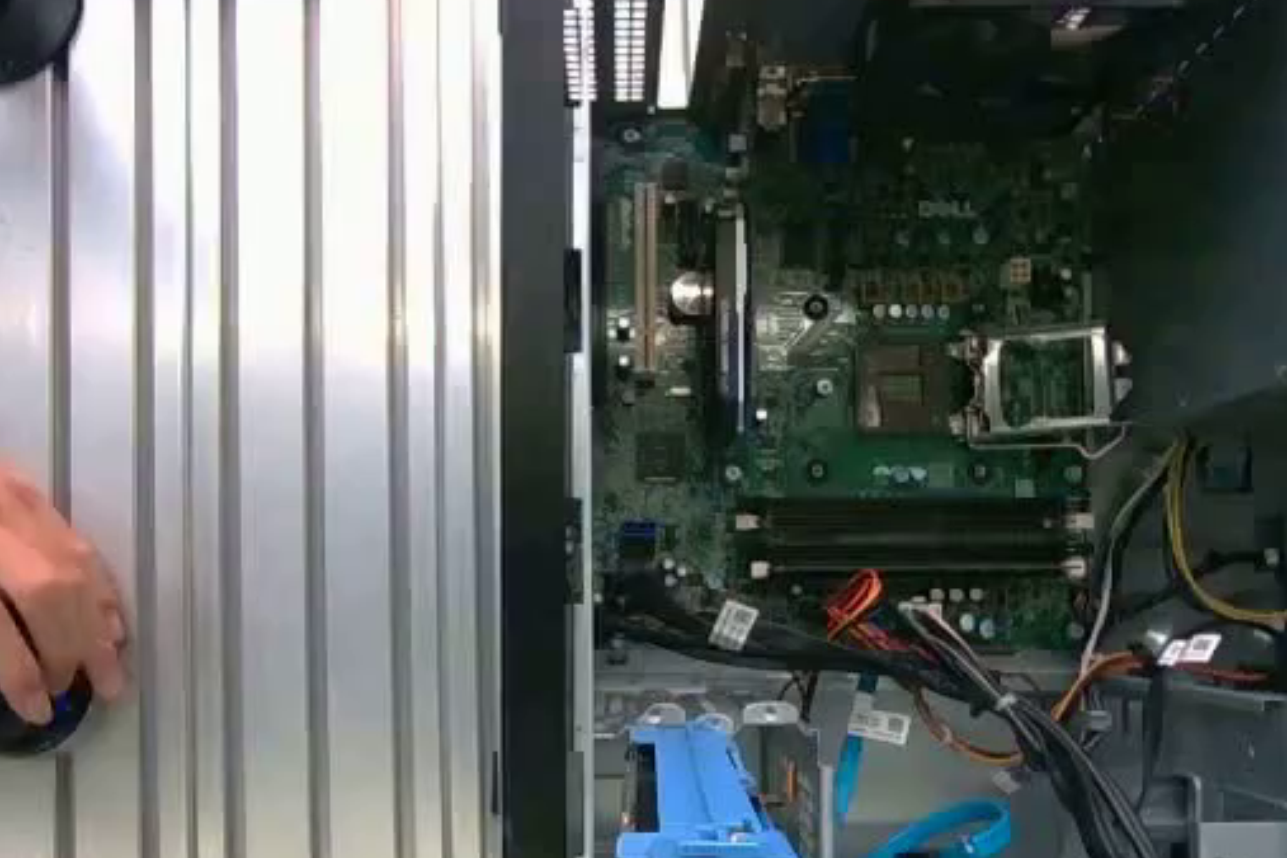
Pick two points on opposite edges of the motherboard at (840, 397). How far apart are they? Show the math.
Physical size ≈ 20.2 cm
Opposite edges: (828, 591), (857, 158)
Size in pixels = √((857 − 828)² + (591 − 158)²) = 434 px
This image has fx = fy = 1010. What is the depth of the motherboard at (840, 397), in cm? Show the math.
Distance from the camera = focal length × physical size ÷ size in pixels = 1010 × 20.2 ÷ 434 = 47.0 cm
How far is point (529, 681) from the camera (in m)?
0.30
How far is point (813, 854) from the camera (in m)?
0.33
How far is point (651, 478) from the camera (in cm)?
45.9
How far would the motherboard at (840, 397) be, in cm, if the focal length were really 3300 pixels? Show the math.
Distance from the camera = focal length × physical size ÷ size in pixels = 3300 × 20.2 ÷ 434 = 153.6 cm
